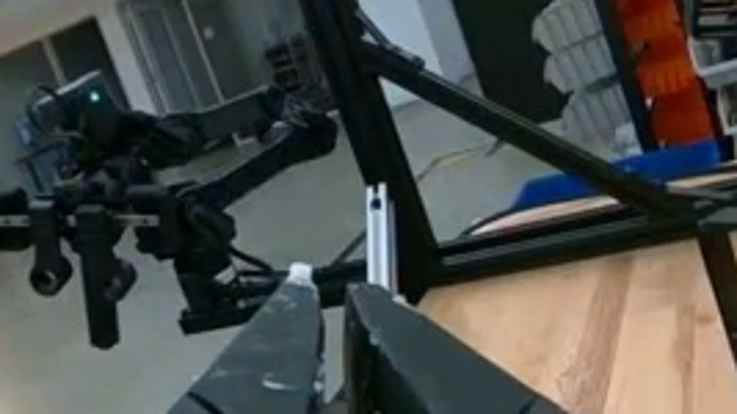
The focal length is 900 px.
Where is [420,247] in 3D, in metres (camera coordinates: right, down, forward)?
(0.044, 0.036, 0.847)

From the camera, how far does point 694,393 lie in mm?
535

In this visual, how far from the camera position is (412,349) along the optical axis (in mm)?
88

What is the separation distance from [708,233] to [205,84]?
18.731 feet

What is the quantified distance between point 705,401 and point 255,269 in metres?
0.563

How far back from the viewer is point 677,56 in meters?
2.797

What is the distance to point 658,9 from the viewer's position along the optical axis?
2.787m

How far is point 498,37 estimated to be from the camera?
408.6cm

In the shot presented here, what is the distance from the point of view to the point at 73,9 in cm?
556.3

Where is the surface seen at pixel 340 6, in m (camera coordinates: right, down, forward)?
(-0.027, -0.178, 0.798)

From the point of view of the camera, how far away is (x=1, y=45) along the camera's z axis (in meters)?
5.471

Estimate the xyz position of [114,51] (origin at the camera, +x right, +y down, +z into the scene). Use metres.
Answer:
(-1.659, -1.014, 5.639)

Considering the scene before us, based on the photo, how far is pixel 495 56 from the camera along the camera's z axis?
4.141 metres

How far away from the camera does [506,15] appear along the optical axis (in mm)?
4003
